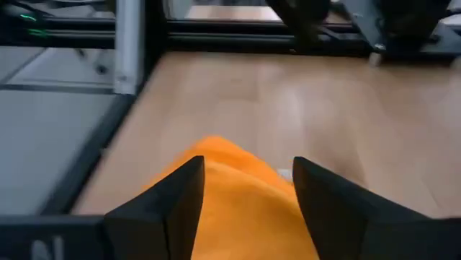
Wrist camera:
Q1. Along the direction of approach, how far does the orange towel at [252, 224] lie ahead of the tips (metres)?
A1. ~0.034 metres

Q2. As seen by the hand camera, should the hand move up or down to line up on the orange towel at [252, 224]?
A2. down

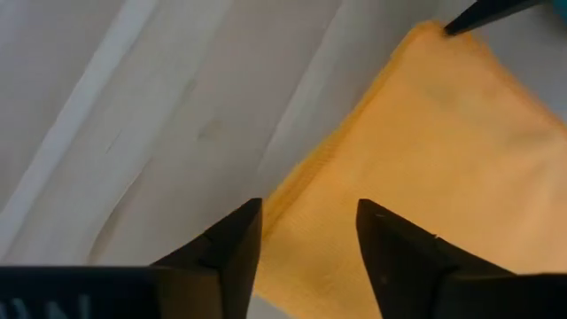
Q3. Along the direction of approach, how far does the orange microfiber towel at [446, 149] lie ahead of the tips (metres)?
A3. ~0.048 metres

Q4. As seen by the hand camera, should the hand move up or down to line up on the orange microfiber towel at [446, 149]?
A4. up

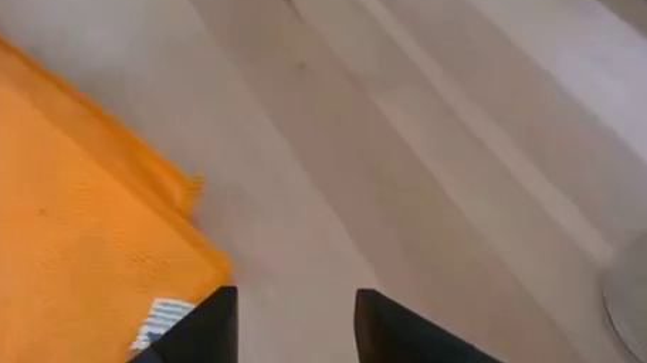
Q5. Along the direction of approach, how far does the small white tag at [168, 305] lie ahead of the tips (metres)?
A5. ~0.054 metres

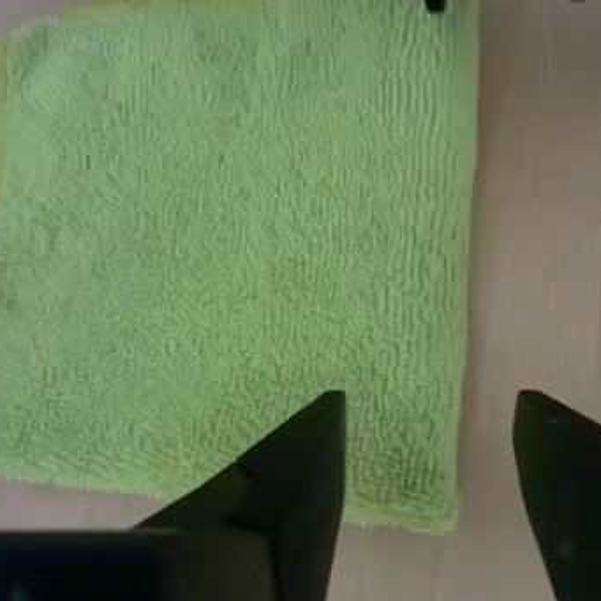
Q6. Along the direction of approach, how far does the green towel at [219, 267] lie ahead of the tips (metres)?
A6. ~0.074 metres

